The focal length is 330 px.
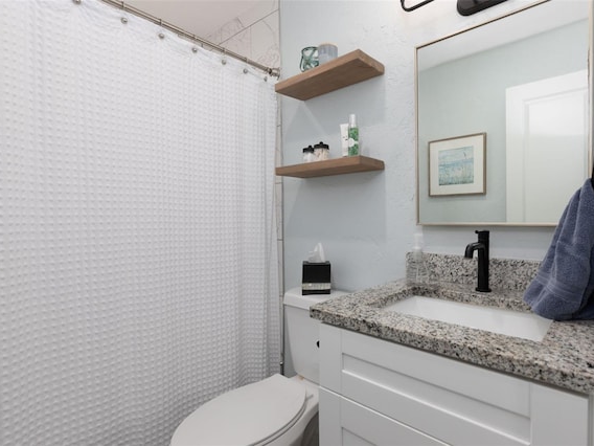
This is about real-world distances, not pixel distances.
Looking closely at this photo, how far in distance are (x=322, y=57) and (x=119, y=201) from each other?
1.03 meters

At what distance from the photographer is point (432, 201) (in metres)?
1.26

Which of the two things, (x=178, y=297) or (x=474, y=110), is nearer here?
(x=474, y=110)

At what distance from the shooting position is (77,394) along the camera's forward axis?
112 cm

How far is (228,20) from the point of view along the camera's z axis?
213cm

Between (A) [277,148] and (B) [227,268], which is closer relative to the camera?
(B) [227,268]

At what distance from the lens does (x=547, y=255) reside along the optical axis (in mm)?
863

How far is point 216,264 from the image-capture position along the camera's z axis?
4.95 ft

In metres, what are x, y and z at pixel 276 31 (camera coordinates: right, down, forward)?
(-0.11, -1.06, 1.84)

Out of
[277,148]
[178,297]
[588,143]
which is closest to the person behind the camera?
[588,143]

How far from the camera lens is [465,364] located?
0.67 metres

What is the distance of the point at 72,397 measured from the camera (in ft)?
3.63

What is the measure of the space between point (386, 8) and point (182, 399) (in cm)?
184

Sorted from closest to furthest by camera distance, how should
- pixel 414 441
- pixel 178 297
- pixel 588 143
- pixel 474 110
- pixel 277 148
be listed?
pixel 414 441, pixel 588 143, pixel 474 110, pixel 178 297, pixel 277 148

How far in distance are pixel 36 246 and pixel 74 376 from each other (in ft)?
1.47

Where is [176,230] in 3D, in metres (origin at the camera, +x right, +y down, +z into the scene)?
(-0.50, 0.03, 1.37)

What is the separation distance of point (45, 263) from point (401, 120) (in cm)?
136

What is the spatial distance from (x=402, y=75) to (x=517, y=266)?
84cm

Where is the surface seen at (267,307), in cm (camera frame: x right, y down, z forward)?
(-16, 44, 175)

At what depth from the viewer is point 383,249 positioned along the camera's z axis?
142cm

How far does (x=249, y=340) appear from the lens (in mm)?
1644

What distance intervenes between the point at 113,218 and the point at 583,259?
139cm

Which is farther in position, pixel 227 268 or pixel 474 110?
pixel 227 268
